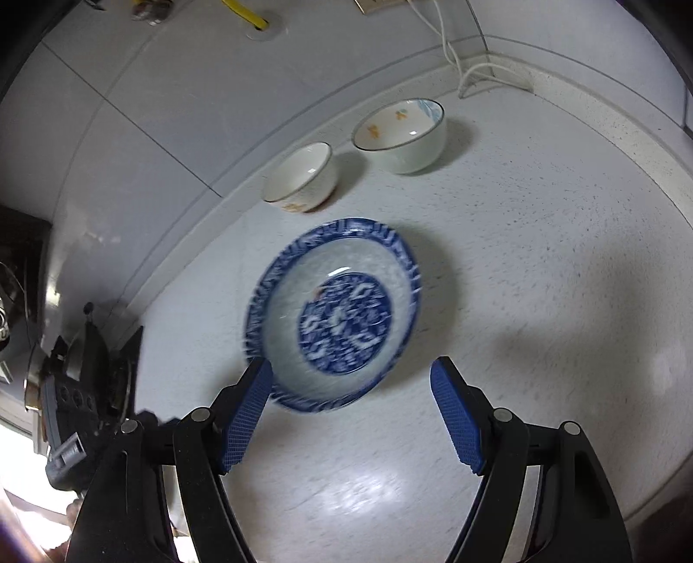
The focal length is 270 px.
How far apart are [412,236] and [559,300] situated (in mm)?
155

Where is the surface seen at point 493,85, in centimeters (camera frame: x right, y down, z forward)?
(23.4, -33.0, 28.1)

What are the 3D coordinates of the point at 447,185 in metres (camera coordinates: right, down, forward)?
(0.110, -0.117, 0.263)

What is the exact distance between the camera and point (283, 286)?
10.01 inches

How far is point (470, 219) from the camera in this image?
233mm

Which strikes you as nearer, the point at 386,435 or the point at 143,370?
the point at 386,435

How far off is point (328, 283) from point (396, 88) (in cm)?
31.5

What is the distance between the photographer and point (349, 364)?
0.697 ft

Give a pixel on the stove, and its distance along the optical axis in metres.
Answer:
(127,375), 0.486 metres

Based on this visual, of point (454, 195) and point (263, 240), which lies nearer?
point (454, 195)

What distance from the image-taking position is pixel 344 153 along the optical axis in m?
0.384

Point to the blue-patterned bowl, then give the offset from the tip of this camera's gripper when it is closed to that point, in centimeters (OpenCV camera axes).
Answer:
[334,316], offset (-1.3, -1.4, 10.9)

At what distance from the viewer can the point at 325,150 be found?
1.137ft

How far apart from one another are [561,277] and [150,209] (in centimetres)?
61.4

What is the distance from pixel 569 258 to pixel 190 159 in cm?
51.5

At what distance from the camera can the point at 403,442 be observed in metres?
0.179

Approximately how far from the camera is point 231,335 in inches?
13.18

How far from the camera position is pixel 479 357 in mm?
180

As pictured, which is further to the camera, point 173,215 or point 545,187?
point 173,215
